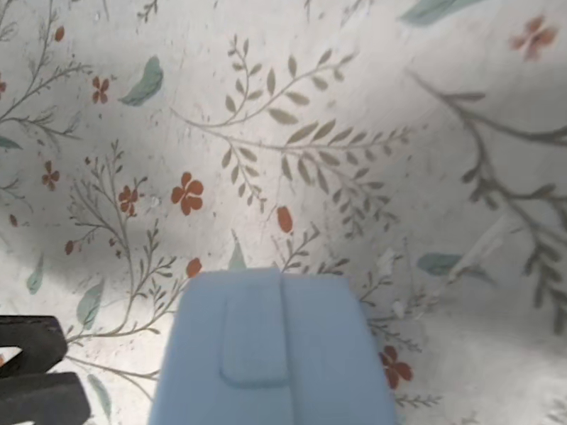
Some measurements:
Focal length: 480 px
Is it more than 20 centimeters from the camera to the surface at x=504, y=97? No.
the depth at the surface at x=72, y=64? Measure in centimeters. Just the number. 24.5
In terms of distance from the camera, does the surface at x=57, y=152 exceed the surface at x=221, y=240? Yes.
